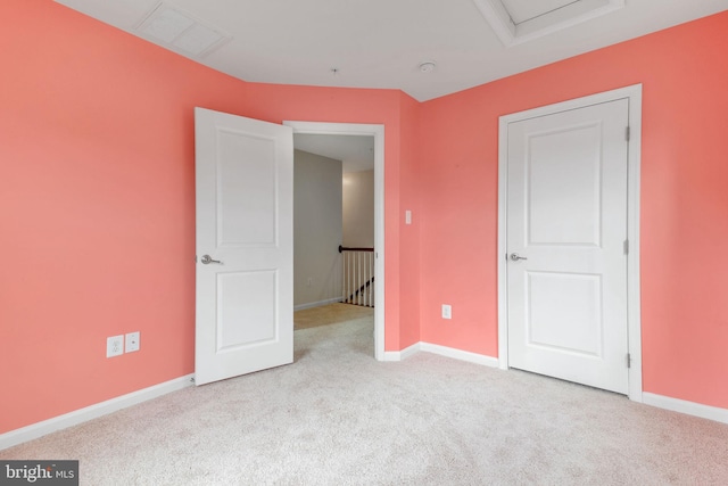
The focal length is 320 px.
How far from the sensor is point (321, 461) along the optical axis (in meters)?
1.53

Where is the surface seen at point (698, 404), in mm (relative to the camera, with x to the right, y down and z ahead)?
(1988, 958, 1920)

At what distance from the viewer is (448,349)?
9.68 ft

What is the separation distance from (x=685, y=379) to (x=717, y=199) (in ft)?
3.56

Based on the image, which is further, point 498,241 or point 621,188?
point 498,241

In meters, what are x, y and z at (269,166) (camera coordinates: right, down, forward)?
(-0.77, -0.62, 2.61)

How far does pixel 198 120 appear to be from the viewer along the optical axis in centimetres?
229

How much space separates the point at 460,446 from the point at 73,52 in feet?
9.93

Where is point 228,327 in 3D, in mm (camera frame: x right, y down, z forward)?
(-1020, 632, 2428)

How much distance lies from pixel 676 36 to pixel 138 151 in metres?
3.44

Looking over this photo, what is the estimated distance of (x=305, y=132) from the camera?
2.83 metres

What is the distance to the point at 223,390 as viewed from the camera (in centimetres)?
226

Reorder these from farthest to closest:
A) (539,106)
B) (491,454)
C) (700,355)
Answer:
(539,106) > (700,355) > (491,454)

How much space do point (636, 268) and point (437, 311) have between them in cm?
151

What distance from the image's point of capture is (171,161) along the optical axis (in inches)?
89.1

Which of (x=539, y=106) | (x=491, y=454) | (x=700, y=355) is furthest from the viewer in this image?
(x=539, y=106)

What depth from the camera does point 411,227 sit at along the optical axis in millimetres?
3004

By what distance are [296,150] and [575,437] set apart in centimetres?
464

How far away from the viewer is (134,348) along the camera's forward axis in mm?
2098

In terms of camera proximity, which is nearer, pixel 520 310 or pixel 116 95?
pixel 116 95

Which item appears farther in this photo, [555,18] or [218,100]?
[218,100]

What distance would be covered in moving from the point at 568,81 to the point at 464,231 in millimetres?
1327

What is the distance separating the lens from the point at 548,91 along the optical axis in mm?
2428
